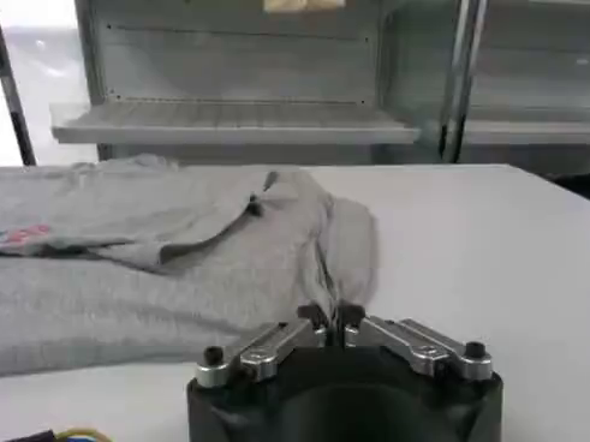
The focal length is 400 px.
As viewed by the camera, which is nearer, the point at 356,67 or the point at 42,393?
the point at 42,393

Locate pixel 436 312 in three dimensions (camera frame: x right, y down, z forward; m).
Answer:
(0.090, 0.058, 0.245)

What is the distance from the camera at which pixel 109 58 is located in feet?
4.227

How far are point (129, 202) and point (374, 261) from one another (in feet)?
0.825

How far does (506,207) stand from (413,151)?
2.631 feet

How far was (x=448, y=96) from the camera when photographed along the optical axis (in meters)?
0.962

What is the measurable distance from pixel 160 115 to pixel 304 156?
51.2 centimetres

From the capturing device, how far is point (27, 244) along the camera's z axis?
0.954 feet

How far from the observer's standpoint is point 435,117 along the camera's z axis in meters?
1.016

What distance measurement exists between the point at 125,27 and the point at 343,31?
2.234 feet

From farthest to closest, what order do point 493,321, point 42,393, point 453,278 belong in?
point 453,278 → point 493,321 → point 42,393

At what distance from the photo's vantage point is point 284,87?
1.370 metres

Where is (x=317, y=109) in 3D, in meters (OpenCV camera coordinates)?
(0.075, -0.355, 1.278)

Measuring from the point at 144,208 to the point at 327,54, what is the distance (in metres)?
1.122

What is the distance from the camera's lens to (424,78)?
3.544ft

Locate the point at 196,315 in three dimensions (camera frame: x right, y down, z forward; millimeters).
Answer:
(-54, 52, 222)

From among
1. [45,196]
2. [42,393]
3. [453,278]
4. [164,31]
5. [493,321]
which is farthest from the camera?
[164,31]

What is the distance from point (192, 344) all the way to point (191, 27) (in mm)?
1288

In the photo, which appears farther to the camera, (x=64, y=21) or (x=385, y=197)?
(x=64, y=21)

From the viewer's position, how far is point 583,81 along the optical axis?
1.463 meters

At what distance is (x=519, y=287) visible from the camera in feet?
0.897

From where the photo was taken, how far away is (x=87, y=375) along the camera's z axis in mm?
199
